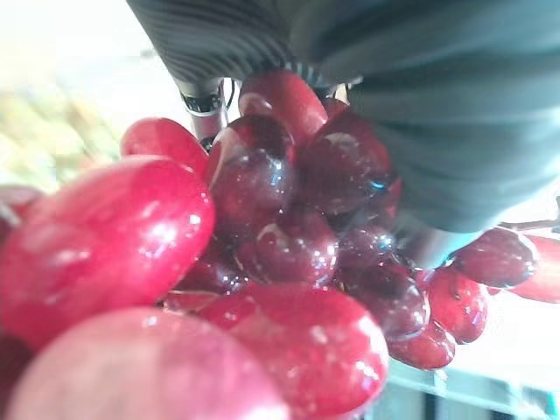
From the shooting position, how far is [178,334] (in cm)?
5.6

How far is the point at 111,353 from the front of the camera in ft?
0.164

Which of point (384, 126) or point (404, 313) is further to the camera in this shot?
point (404, 313)

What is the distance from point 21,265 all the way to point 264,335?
0.049m

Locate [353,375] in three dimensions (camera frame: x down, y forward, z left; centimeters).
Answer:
(3.3, 6.1, -1.5)

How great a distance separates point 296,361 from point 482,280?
0.088 m

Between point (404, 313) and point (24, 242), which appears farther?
point (404, 313)

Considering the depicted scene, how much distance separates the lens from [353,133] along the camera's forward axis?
0.226 ft

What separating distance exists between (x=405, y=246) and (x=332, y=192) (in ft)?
0.099

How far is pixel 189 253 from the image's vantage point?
6.7 centimetres

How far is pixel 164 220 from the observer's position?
0.195ft

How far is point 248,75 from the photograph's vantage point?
9.1 cm

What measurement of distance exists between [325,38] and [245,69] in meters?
0.043

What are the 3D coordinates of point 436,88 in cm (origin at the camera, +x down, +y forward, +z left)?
(-2.6, 5.1, -2.8)

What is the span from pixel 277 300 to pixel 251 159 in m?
0.036

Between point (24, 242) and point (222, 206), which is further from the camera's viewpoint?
point (222, 206)

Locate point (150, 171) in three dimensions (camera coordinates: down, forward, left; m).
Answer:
(-0.012, 0.061, 0.030)

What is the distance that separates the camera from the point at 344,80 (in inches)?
2.44

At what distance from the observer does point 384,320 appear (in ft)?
0.290

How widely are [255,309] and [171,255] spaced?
0.92 inches

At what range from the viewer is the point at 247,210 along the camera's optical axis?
7.4 centimetres
